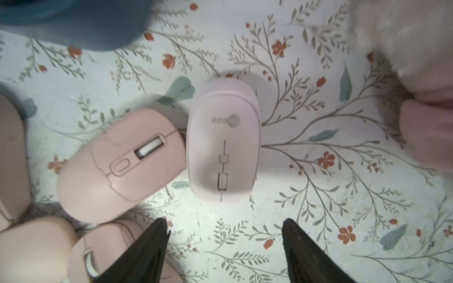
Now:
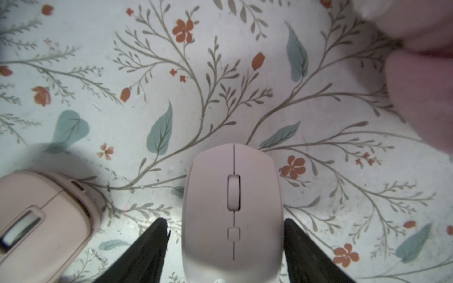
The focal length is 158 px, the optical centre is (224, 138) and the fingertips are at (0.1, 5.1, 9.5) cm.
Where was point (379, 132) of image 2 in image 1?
[386, 151]
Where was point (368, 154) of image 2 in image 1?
[376, 164]
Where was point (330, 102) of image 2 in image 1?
[359, 122]
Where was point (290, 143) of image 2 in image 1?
[328, 142]
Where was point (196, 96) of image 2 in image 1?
[275, 93]
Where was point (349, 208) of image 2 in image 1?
[356, 200]
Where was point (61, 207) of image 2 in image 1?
[176, 141]
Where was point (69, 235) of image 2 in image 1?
[176, 162]
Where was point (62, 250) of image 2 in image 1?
[169, 171]
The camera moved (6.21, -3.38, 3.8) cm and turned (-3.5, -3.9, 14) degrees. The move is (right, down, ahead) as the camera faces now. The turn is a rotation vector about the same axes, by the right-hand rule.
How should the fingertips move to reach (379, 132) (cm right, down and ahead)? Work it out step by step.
In image 1: (386, 151)
Lens distortion: small
Without the rotation = (386, 151) rotated by (3.5, 3.9, -14) degrees = (407, 98)
Disparity in y = 98 - 132 = -34 px
Pixels from centre = 98 - 138 = -40 px
Depth = (focal length * move down - pixels from centre * move ahead) / disparity = (158 * (-3.38) - (-40) * 3.8) / (-34) = (-534.04 - (-152)) / (-34) = -382.04 / (-34) = 11.2 cm
Right of the camera = (x - centre x) * depth / focal length = (379 - 224) * 11.2 / 158 = 11.0 cm
Down from the camera = (y - centre y) * depth / focal length = (132 - 138) * 11.2 / 158 = -0.4 cm
From the fingertips = (right, down, depth) - fingertips = (11.0, -0.4, 11.2) - (0.1, 5.1, 9.5) = (10.9, -5.5, 1.7) cm
Between the fingers? no
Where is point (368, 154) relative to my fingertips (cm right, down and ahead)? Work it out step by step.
In image 1: (376, 164)
Lens distortion: small
Without the rotation = (376, 164) rotated by (3.5, 3.9, -14) degrees = (399, 114)
Disparity in y = 114 - 154 = -40 px
Pixels from centre = 114 - 138 = -24 px
Depth = (focal length * move down - pixels from centre * move ahead) / disparity = (158 * (-3.38) - (-24) * 3.8) / (-40) = (-534.04 - (-91.2)) / (-40) = -442.84 / (-40) = 11.1 cm
Right of the camera = (x - centre x) * depth / focal length = (368 - 224) * 11.1 / 158 = 10.1 cm
Down from the camera = (y - centre y) * depth / focal length = (154 - 138) * 11.1 / 158 = 1.1 cm
From the fingertips = (right, down, depth) - fingertips = (10.1, 1.1, 11.1) - (0.1, 5.1, 9.5) = (10.0, -4.0, 1.6) cm
Between the fingers? no
